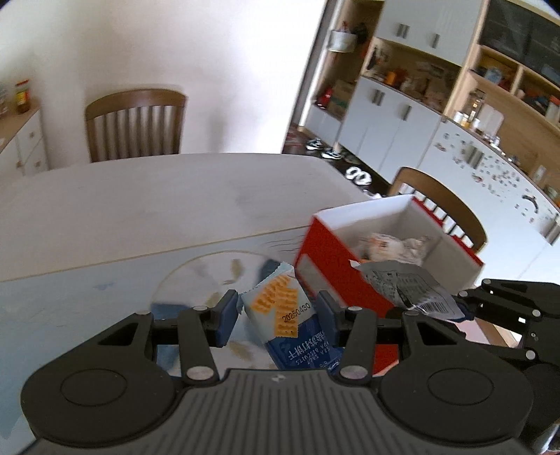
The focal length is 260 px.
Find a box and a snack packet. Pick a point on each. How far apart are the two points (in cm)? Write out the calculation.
Box: at (343, 90), depth: about 250.0 cm
Snack packet: at (279, 308), depth: about 13.9 cm
Offset in the image plane: about 173.7 cm
Depth offset = 250.0 - 13.9 = 236.1 cm
Distance = sqrt(offset in the image plane^2 + depth offset^2) = sqrt(173.7^2 + 236.1^2) = 293.1 cm
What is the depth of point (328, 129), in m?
2.814
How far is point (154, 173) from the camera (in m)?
0.505
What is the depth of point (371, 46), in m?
2.025
